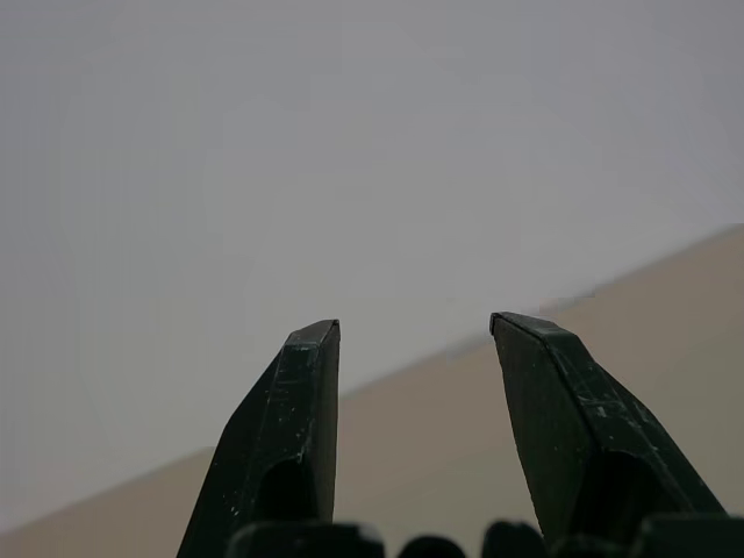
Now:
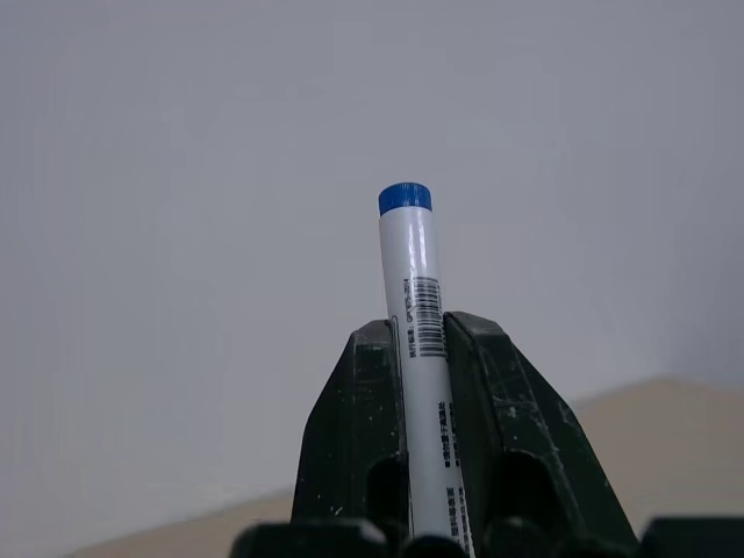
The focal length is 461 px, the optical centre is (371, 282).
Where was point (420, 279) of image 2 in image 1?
moved
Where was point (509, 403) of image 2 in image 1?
on the gripper
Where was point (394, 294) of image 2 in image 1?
moved
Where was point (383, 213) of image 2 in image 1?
moved
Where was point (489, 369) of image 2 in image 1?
on the gripper
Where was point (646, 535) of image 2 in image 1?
on the gripper
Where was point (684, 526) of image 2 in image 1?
on the gripper
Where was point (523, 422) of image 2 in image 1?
on the gripper
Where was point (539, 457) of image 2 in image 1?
on the gripper
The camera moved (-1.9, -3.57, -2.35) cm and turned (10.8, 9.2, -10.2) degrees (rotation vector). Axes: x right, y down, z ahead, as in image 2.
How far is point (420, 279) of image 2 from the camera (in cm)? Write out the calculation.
In image 1: it moved, so can't triangulate
Depth ~ 9.9 cm
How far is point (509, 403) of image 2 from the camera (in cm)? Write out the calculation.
In image 1: it moves with the camera, so can't triangulate
Depth ~ 6.5 cm
